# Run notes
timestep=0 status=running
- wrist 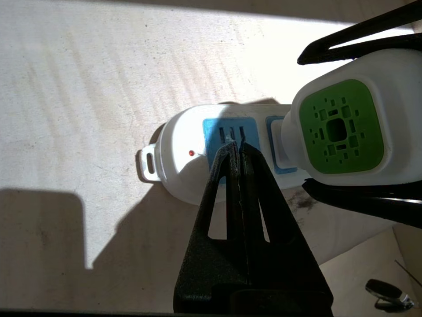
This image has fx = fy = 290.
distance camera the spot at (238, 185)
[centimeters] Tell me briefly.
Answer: I'd estimate 9.9 cm.
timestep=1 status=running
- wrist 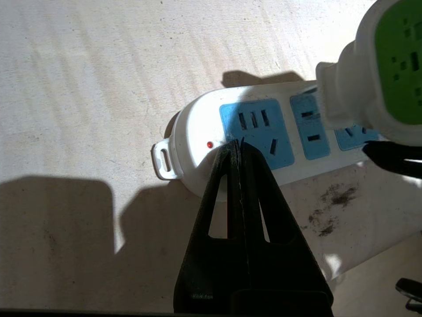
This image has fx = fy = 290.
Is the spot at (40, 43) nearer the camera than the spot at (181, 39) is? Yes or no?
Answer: Yes.
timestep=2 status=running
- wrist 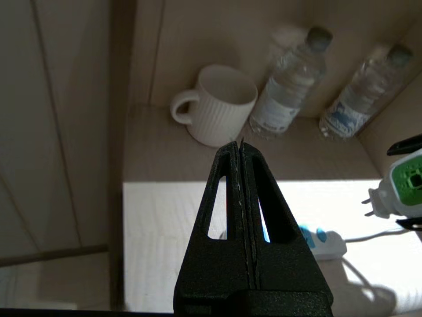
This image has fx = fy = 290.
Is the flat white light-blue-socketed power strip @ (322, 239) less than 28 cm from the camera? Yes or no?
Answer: No.
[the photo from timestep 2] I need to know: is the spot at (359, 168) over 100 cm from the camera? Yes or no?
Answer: No.
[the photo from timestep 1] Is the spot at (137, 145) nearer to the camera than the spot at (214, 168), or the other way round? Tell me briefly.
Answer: The spot at (214, 168) is closest.
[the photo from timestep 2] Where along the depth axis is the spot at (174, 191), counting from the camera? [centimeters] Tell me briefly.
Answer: The depth is 39.0 cm.
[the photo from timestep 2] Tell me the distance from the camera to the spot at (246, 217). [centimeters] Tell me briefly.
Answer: The spot at (246, 217) sits about 8.7 cm away.
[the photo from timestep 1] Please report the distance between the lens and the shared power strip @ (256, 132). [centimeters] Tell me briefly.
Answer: Roughly 13.5 cm.
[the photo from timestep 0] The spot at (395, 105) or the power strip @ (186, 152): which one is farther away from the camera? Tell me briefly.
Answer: It would be the power strip @ (186, 152).
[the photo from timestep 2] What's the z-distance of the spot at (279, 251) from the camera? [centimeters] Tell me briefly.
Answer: The depth is 7.8 cm.
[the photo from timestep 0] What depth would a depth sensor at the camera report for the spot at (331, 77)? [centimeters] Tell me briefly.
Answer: About 11.8 cm.
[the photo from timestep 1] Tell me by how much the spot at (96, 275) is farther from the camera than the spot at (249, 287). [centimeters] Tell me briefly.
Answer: It's 5.4 cm deeper.
